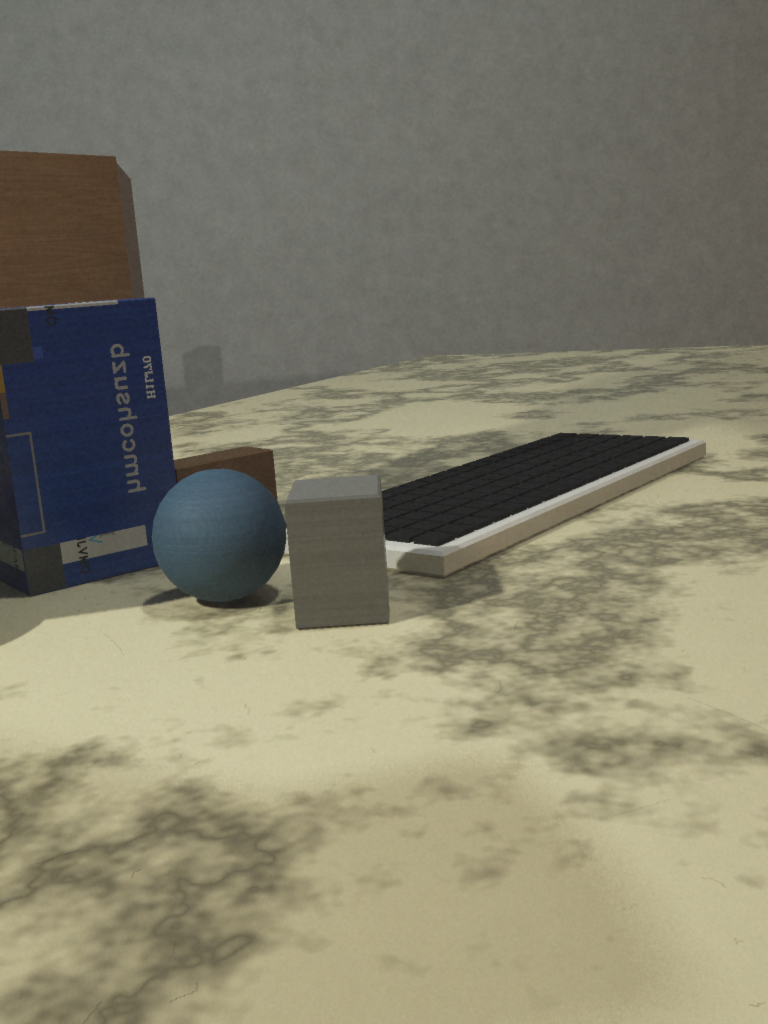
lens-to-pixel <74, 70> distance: 372.9 cm
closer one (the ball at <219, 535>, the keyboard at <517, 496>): the ball
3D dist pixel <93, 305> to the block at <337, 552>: 21.0 cm
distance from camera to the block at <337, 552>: 47.7 cm
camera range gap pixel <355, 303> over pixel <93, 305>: 346.4 cm
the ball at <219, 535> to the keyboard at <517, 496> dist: 22.4 cm
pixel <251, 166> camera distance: 388.1 cm
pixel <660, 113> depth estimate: 405.9 cm
